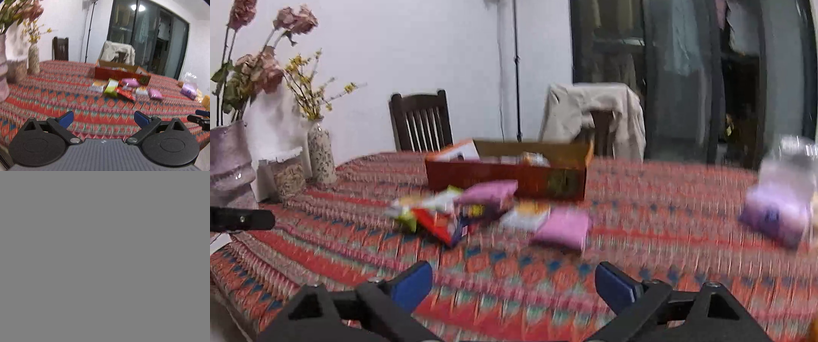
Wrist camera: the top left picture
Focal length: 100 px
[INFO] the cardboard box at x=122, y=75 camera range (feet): 1.7
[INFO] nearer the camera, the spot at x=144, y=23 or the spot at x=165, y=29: spot at x=144, y=23
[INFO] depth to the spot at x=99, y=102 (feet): 1.1
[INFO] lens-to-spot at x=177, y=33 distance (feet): 6.0
